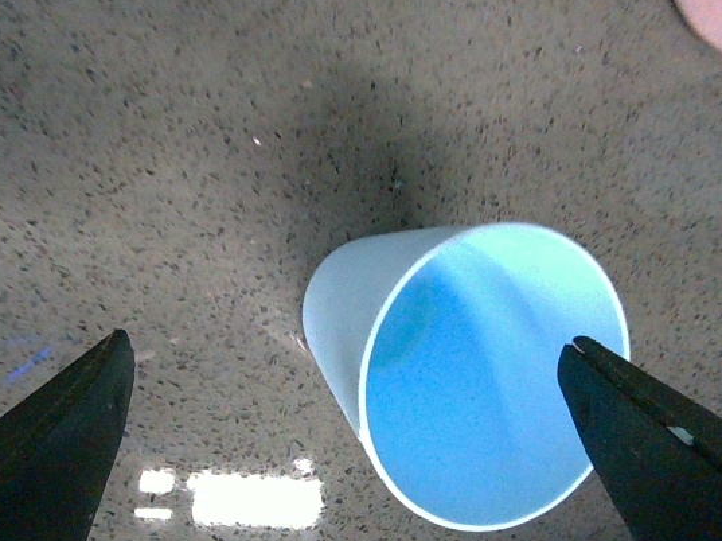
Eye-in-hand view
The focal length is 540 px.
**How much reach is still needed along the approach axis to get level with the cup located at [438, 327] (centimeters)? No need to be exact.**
Around 8 centimeters forward.

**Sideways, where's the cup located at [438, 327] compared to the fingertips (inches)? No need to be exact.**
2 inches right, approximately.

